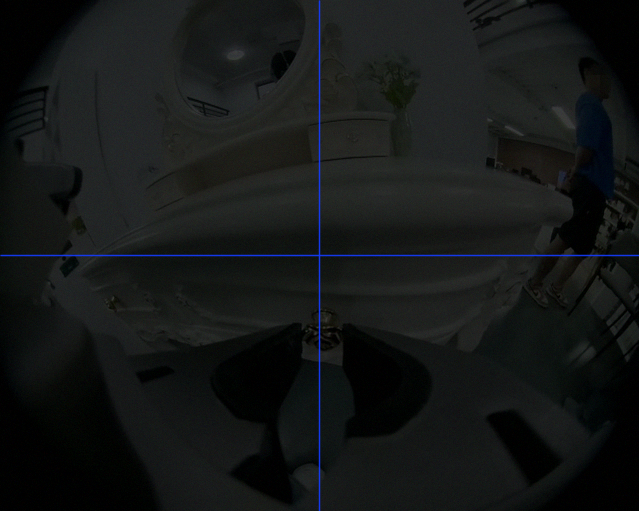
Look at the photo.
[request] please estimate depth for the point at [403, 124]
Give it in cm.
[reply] 28.3
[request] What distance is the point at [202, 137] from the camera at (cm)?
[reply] 32.4
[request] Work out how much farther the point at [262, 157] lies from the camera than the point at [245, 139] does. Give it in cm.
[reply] 9.2
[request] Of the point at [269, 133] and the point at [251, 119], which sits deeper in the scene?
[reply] point at [251, 119]
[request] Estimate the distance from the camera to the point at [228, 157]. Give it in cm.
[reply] 33.1
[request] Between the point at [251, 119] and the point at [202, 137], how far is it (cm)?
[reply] 17.6
